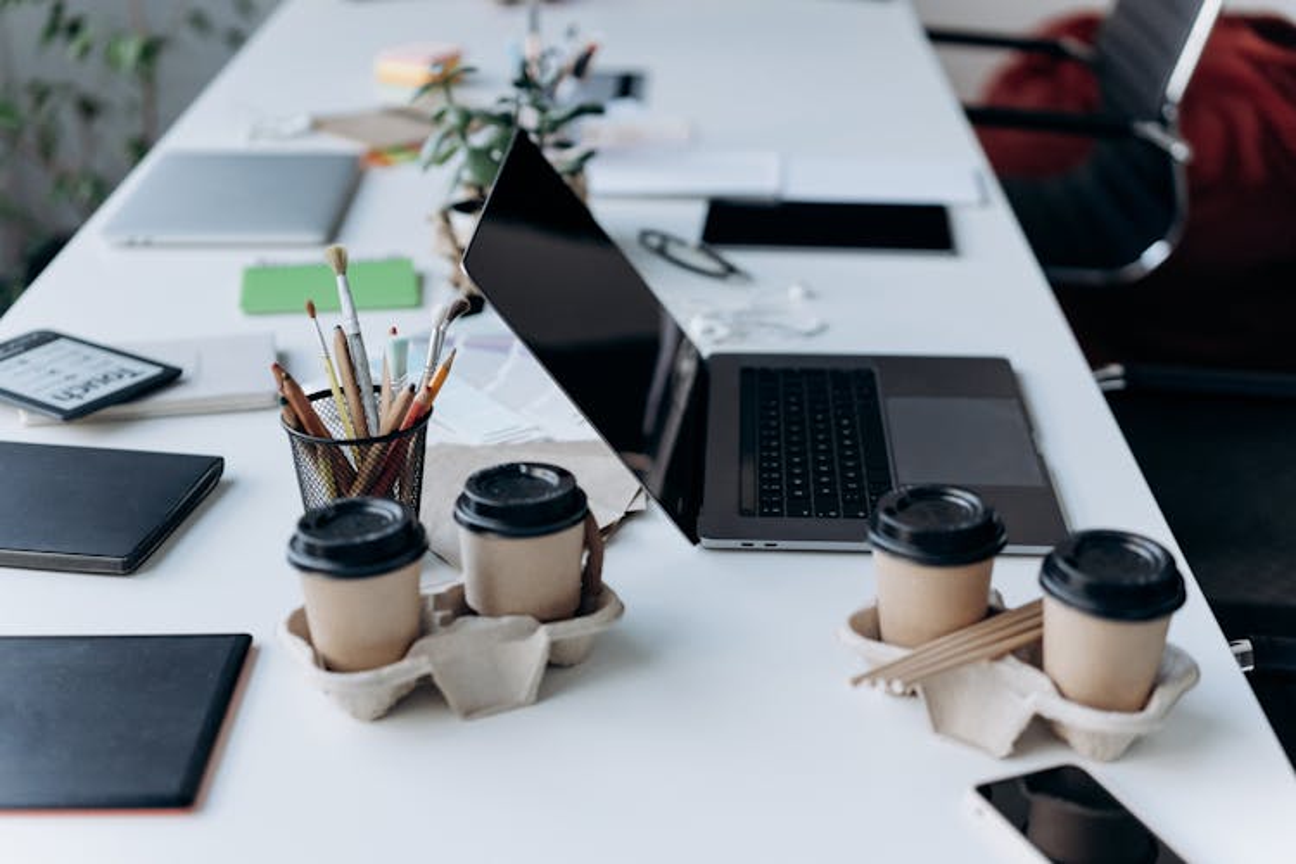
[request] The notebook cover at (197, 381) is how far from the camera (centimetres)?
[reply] 197.0 cm.
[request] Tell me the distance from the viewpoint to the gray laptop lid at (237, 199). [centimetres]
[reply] About 237.2 cm from the camera.
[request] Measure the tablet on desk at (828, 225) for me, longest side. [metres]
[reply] Probably 0.239 m.
